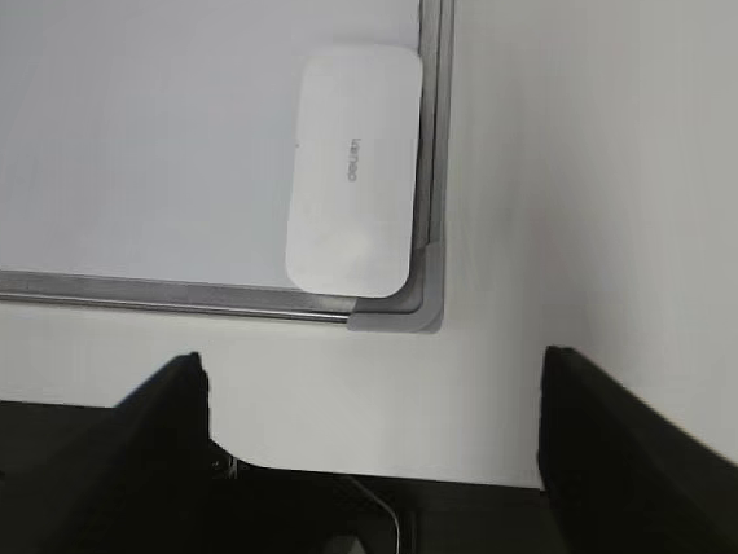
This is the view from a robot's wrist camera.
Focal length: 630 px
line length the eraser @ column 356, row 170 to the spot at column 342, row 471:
15 cm.
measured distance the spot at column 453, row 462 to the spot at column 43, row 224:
26 cm.
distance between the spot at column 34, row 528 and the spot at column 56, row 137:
35 cm.
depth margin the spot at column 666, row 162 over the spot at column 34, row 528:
26 cm.
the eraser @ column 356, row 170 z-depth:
31 cm.
